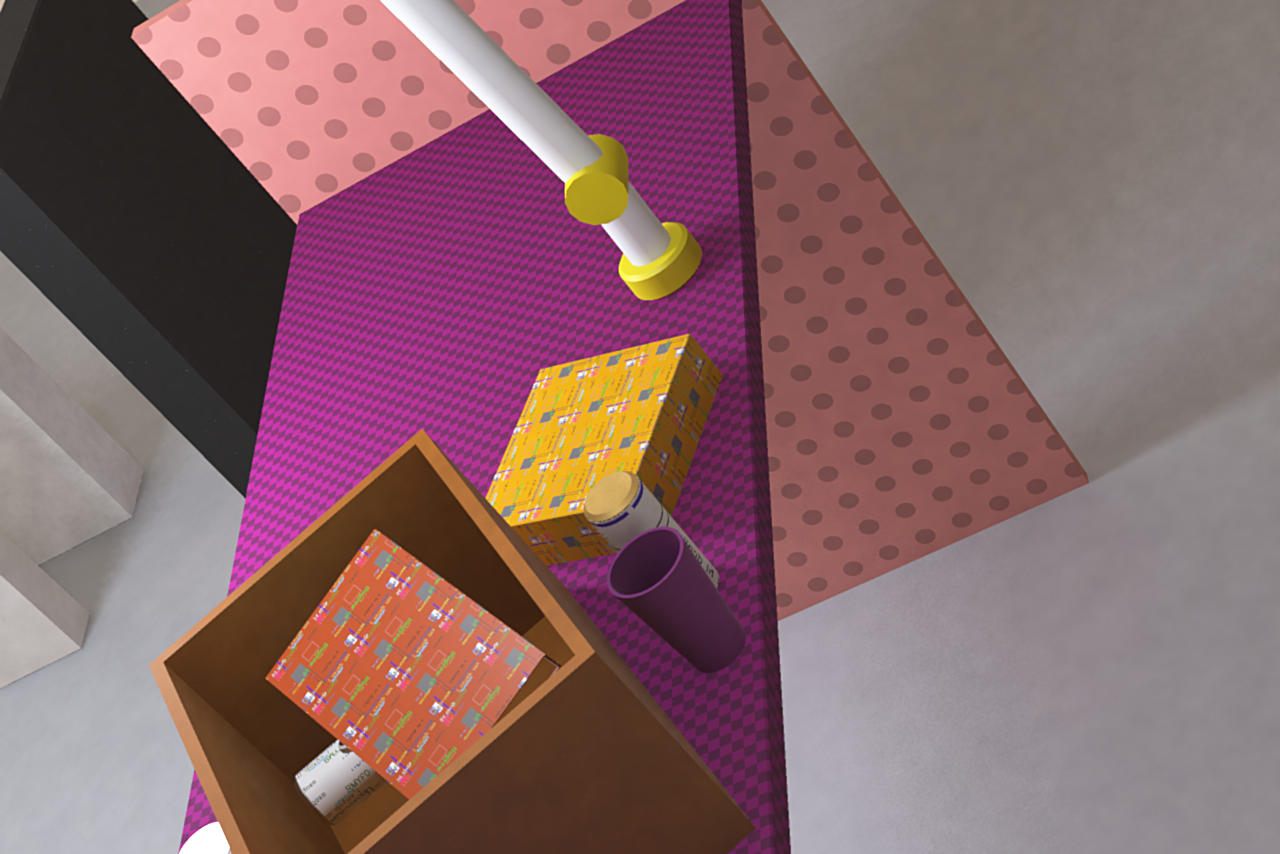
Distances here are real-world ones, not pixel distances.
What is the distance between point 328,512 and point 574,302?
530 millimetres

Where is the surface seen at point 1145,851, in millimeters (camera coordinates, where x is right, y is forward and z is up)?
(579, 2808, -486)

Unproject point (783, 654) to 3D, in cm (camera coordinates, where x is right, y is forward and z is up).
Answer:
(19.9, 339.2, -31.5)

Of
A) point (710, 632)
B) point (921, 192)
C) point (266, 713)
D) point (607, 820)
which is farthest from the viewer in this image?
point (921, 192)

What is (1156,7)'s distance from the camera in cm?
395.0

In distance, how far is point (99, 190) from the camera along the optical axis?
10.772ft

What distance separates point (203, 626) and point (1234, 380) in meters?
1.697

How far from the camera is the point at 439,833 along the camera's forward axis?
172.1cm

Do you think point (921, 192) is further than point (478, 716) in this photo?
Yes

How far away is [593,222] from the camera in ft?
7.706

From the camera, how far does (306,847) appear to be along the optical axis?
196.7 cm

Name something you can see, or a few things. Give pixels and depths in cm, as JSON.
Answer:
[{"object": "cup", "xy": [676, 598], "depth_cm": 191.7}]

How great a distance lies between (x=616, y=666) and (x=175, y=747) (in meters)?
2.411

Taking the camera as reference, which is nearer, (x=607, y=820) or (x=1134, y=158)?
(x=607, y=820)

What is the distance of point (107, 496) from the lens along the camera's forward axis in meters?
4.690

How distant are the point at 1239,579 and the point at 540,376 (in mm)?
1107

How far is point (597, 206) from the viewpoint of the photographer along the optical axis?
7.667 feet

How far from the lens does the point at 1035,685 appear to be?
3.083 metres
